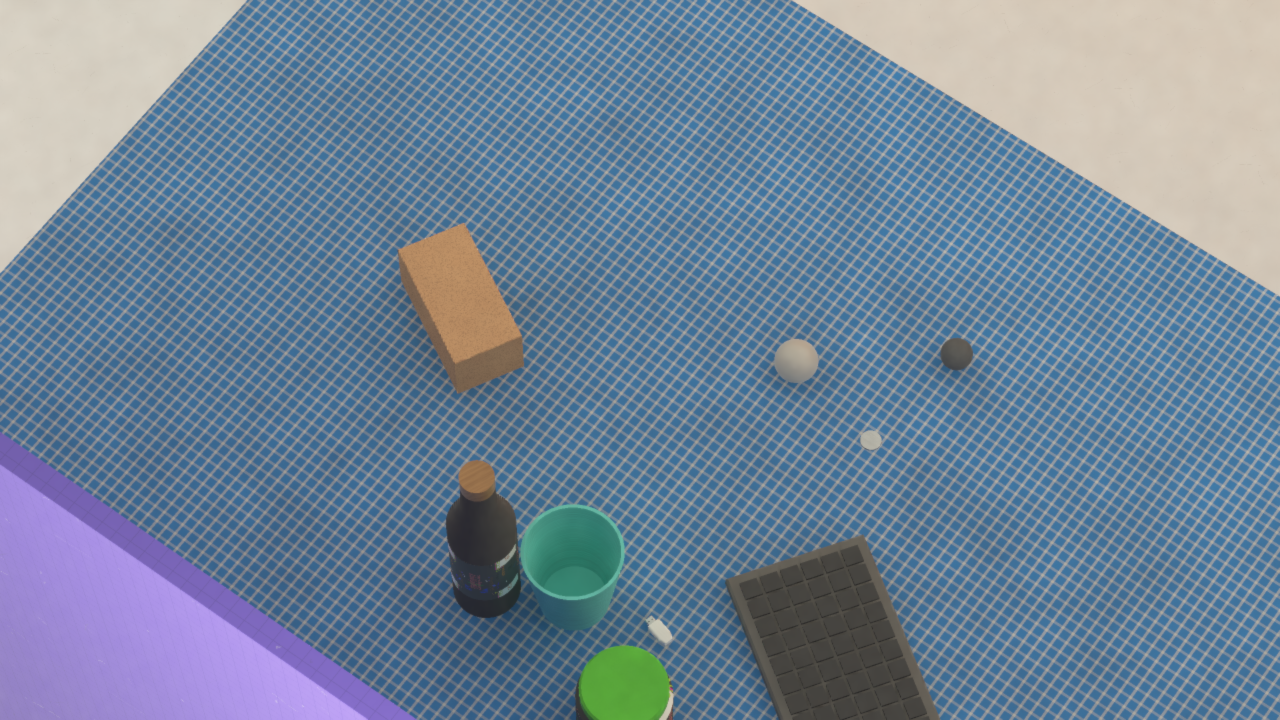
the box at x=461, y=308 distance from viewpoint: 3.4 m.
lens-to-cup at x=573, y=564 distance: 3.3 m.
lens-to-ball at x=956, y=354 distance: 3.4 m.
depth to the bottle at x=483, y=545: 3.2 m.
